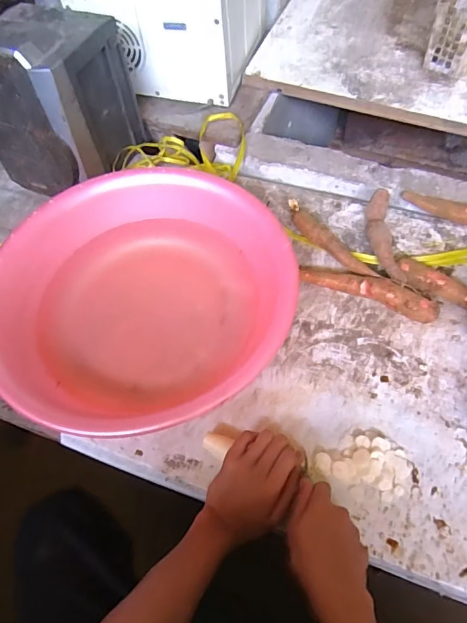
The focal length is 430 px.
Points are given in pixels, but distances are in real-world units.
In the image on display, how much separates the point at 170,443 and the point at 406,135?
145.8 cm

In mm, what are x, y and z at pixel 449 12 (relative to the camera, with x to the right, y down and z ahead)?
(390, -539, 783)

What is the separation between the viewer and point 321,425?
0.577m

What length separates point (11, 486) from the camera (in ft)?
4.003

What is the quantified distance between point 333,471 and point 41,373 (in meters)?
0.401

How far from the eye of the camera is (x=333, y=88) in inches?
34.36

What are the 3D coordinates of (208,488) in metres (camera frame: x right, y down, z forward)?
(-0.032, 0.221, 0.543)

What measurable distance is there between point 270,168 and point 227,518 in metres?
0.625

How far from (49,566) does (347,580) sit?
406 millimetres

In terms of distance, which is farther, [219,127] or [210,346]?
[219,127]

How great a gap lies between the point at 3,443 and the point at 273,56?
1.204 metres

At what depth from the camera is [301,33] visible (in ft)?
3.186

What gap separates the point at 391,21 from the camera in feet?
3.263

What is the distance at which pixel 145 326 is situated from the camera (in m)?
0.666

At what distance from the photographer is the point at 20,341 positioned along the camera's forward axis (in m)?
0.598

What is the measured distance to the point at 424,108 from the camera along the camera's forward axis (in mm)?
828

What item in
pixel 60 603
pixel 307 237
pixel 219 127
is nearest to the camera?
pixel 60 603

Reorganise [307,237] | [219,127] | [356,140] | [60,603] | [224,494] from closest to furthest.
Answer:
1. [224,494]
2. [60,603]
3. [307,237]
4. [219,127]
5. [356,140]

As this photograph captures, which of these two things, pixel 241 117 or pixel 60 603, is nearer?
pixel 60 603

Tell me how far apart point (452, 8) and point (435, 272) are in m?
0.505

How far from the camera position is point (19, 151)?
29.20 inches

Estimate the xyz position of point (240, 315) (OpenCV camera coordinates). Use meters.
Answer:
(0.010, 0.006, 0.637)

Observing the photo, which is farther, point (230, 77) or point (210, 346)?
point (230, 77)
